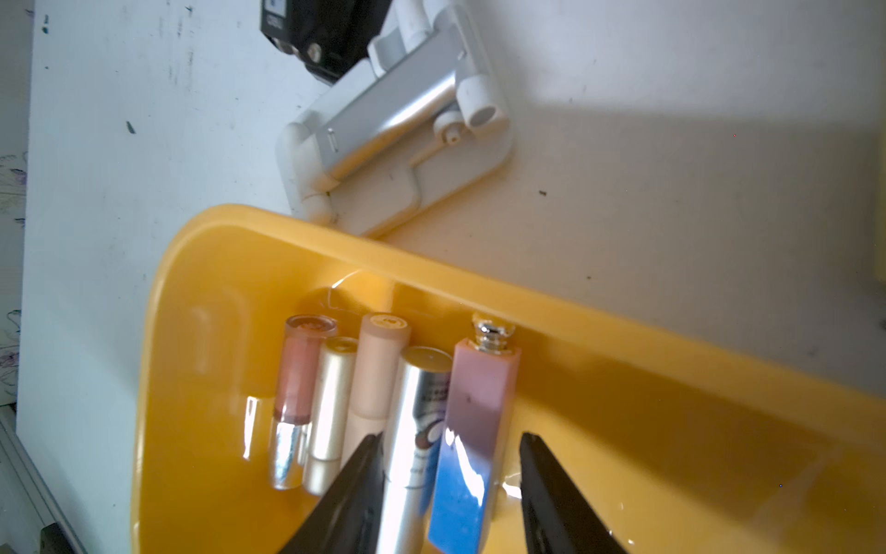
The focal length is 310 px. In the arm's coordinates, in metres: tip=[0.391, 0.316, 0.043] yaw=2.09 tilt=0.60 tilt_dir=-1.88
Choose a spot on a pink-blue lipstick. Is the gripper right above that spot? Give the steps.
Pink-blue lipstick: at (479, 398)
Going straight down, the gripper lands at: (459, 436)
Gap right in the image ~ 0.007 m
Gap up in the image ~ 0.014 m
Image right, in the arm's axes = (cos(yaw), sin(yaw)) = (cos(2.09), sin(2.09)) = (-0.496, 0.868)
Image up, in the arm's axes = (-sin(yaw), cos(yaw)) = (-0.868, -0.496)
Move = gap right * image right + gap up * image up = 0.007 * (-0.496, 0.868) + 0.014 * (-0.868, -0.496) = (-0.016, -0.001) m
New position = tip + move = (0.391, 0.316) + (-0.016, -0.001) = (0.375, 0.315) m
Length of the move = sqrt((-0.016)**2 + (-0.001)**2) = 0.016 m
Lined up (within 0.02 m)? 0.016 < 0.02, so yes
